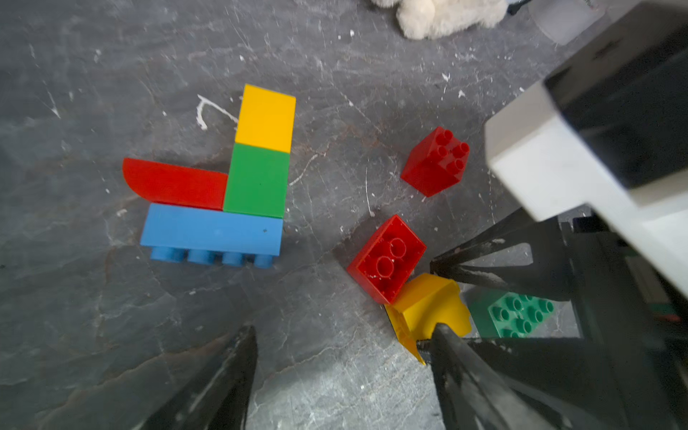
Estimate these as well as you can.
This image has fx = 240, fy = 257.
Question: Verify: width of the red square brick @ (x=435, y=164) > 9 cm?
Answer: no

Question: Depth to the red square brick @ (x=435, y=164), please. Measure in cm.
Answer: 17.7 cm

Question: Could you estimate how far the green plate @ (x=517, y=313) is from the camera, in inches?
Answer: 7.3 in

